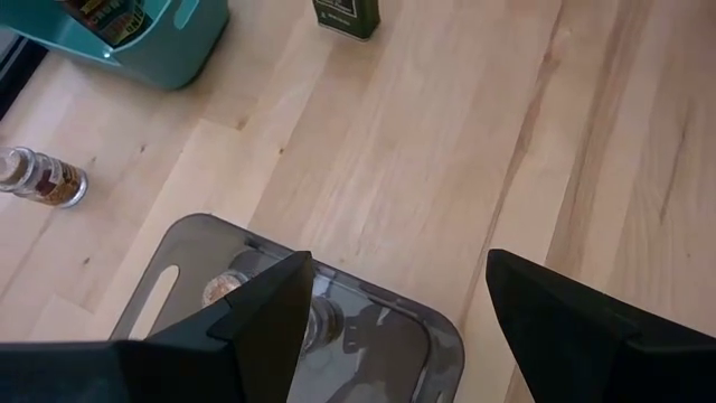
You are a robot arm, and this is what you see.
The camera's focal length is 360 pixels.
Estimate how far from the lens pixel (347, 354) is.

27.5 centimeters

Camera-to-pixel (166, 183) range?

33.1 centimeters

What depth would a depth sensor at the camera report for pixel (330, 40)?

35.0 centimeters

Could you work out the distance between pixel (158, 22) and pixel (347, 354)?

29.7 centimeters

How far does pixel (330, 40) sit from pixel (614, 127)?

26.3 centimeters

